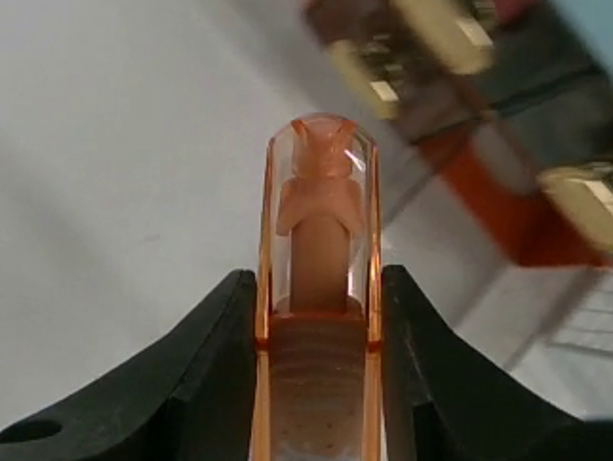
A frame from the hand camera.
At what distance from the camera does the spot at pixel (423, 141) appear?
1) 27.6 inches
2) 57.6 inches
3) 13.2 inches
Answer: 3) 13.2 inches
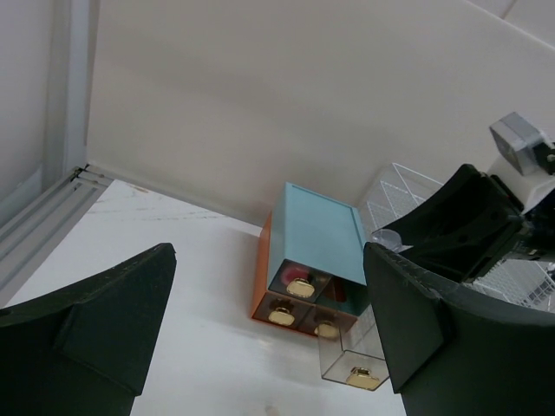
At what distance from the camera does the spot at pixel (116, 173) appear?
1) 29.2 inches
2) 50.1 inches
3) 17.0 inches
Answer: 1) 29.2 inches
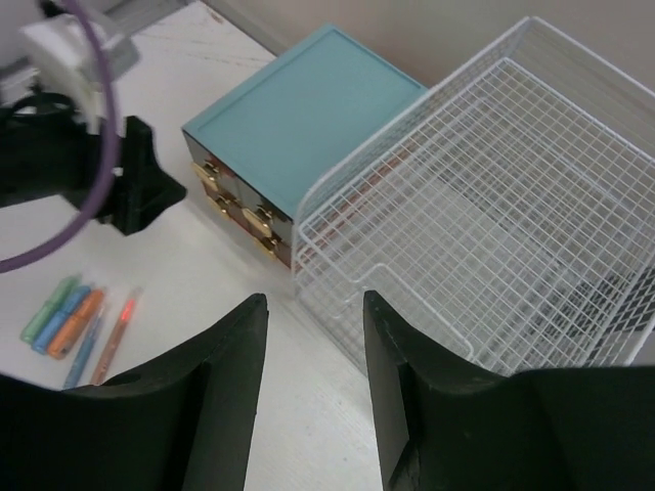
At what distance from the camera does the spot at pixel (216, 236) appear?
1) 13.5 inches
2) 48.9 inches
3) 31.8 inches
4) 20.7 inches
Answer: 4) 20.7 inches
